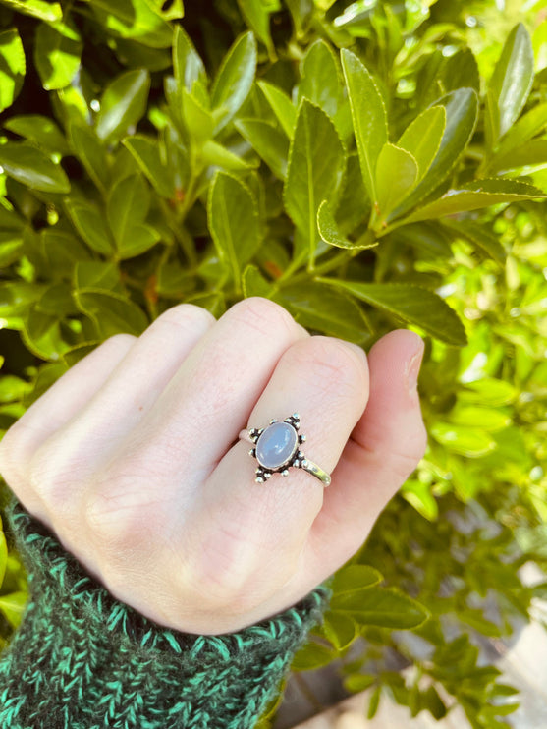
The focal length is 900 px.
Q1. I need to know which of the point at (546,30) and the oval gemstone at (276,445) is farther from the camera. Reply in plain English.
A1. Of the point at (546,30) and the oval gemstone at (276,445), the one sitting further away is the point at (546,30).

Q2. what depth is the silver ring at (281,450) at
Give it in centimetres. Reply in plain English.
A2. The depth of the silver ring at (281,450) is 16.4 centimetres.

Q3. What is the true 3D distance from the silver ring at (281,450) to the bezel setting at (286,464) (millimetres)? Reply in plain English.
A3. The actual distance between the silver ring at (281,450) and the bezel setting at (286,464) is close to 3 millimetres.

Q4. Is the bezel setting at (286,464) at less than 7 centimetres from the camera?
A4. no

